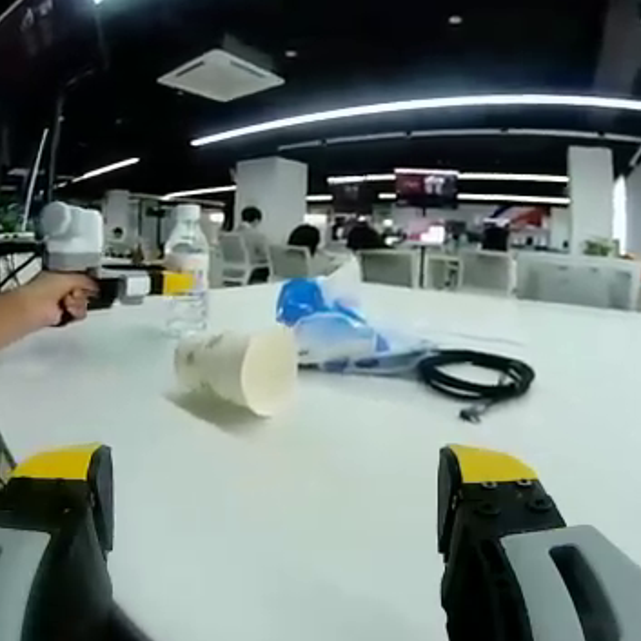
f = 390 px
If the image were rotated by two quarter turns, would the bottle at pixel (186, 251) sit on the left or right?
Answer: right
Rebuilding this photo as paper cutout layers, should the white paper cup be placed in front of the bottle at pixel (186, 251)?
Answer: yes
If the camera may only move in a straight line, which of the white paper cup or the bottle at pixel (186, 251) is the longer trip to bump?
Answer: the bottle
